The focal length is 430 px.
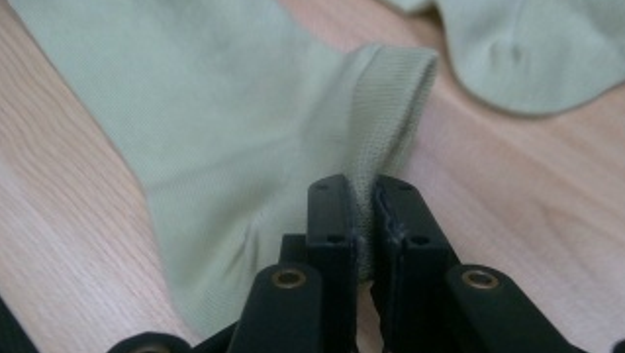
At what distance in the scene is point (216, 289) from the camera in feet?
0.31

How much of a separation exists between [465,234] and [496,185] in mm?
19

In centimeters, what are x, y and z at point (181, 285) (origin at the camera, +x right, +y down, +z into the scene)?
(-3.1, 2.5, 9.9)

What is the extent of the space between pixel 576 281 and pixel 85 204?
0.14 metres

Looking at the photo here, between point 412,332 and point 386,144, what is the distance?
45mm

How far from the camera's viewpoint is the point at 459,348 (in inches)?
2.63

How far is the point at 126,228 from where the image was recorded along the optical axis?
4.89 inches

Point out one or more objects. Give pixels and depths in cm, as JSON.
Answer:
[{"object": "ribbed cuff", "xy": [386, 114], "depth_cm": 10.6}]

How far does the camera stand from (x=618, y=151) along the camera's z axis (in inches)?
5.14

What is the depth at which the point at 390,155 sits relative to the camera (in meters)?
0.10

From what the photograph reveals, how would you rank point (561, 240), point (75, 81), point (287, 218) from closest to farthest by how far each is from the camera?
point (287, 218) → point (561, 240) → point (75, 81)

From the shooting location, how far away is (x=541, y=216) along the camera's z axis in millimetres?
123

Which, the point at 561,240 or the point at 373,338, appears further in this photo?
the point at 561,240

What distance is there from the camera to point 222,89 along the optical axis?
140mm

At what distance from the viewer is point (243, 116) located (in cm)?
12.4

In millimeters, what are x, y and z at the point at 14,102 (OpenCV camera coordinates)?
(-99, -24, 143)

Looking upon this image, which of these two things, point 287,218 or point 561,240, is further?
point 561,240
